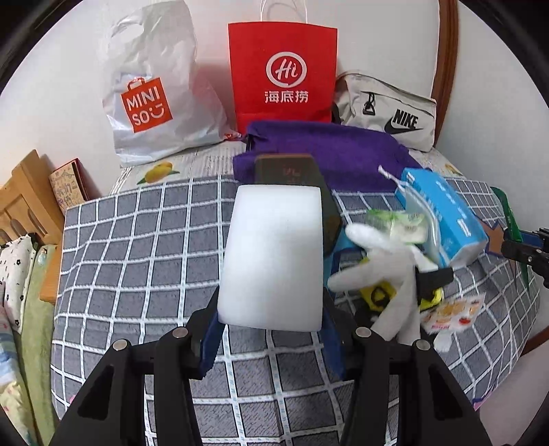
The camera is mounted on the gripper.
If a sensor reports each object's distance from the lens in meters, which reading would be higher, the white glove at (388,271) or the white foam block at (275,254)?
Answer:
The white glove
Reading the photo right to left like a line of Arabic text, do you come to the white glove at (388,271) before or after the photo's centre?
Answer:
Before
